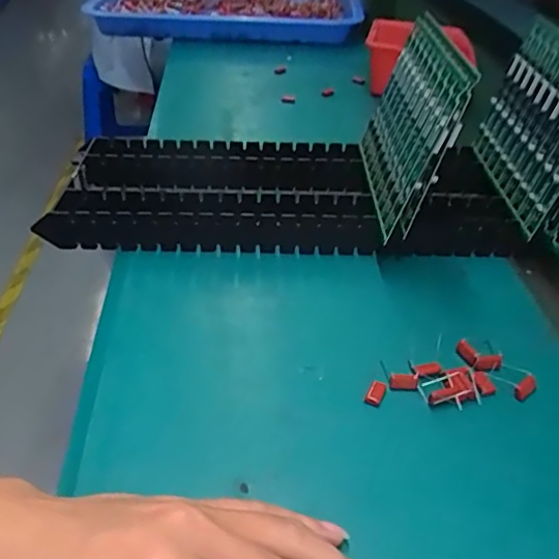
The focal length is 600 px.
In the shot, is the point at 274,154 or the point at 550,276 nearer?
the point at 550,276

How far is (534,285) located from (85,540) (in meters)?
0.351

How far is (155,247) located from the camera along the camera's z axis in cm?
46.1

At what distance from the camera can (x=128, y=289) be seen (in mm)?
423

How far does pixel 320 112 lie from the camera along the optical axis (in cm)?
75.0

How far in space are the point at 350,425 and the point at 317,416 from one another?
1.9cm

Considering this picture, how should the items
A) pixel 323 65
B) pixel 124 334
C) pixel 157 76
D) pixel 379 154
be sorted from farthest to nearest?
pixel 157 76, pixel 323 65, pixel 379 154, pixel 124 334

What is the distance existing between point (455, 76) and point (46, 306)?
4.708 ft

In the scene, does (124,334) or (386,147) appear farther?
(386,147)

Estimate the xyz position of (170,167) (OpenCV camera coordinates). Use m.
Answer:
(-0.094, -0.096, 0.516)

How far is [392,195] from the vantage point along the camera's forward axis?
1.433ft

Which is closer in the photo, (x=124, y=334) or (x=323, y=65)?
(x=124, y=334)

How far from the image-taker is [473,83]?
373 mm

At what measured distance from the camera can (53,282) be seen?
159.8cm

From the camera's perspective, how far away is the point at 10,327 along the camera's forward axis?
1628mm

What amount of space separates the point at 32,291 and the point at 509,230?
143.6 centimetres

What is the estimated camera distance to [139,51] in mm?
1537

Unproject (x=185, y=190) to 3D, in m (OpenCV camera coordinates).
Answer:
(-0.075, -0.071, 0.483)

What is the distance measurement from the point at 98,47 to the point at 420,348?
5.334 feet

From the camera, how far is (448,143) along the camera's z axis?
1.323 ft

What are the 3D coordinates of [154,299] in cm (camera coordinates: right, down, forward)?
(-8.7, 1.4, 41.7)

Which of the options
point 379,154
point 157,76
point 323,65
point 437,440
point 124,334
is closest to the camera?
point 437,440

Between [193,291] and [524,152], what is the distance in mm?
281
